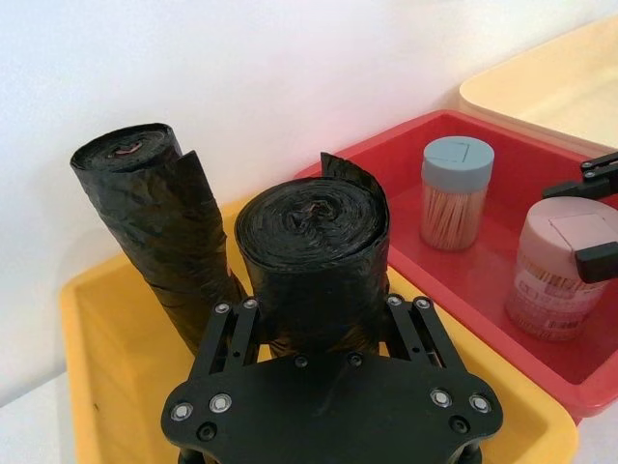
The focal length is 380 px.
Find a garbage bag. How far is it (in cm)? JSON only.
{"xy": [315, 252], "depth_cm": 11.5}
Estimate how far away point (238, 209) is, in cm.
29.6
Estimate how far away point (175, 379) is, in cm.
26.2
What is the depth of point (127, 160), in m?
0.173
